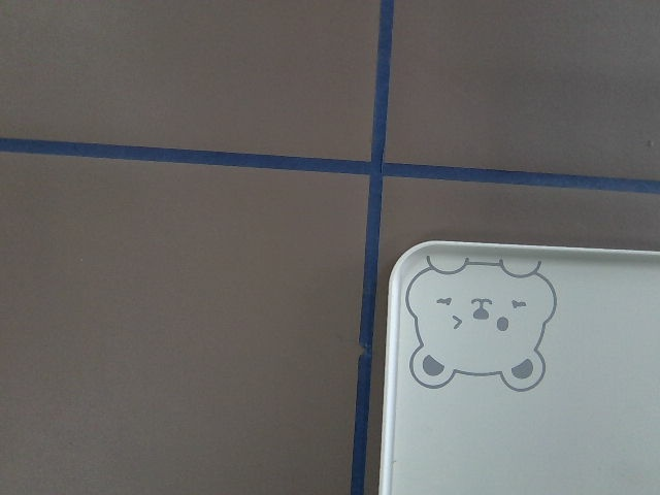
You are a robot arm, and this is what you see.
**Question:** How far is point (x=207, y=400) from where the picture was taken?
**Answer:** 0.356 m.

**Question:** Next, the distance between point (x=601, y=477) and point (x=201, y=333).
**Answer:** 0.321 m or so.

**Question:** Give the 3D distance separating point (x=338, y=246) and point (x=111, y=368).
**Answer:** That's roughly 0.190 m.

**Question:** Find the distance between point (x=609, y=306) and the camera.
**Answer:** I'd estimate 0.361 m.

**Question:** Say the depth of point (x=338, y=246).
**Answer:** Approximately 0.356 m.

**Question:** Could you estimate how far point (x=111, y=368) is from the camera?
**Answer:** Roughly 0.353 m.

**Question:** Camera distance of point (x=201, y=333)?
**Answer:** Estimated at 0.355 m.

